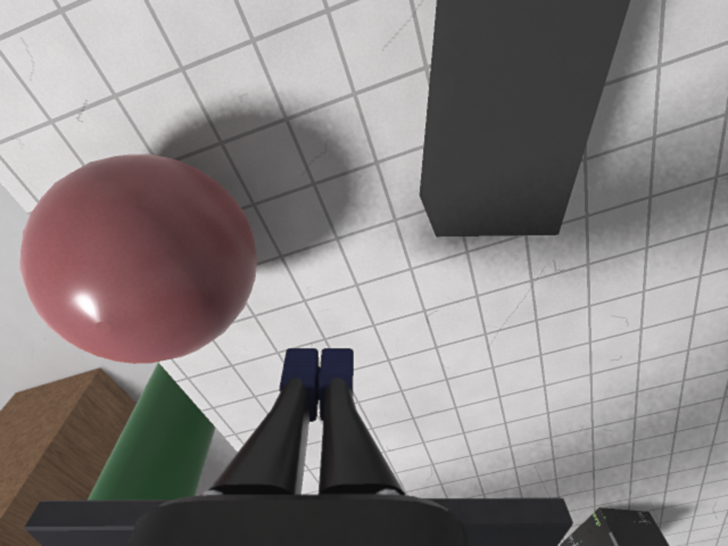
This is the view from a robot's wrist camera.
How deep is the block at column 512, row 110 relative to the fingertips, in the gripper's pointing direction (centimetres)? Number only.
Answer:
3.0
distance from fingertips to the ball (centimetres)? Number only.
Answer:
6.0
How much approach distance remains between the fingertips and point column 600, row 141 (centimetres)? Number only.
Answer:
6.5
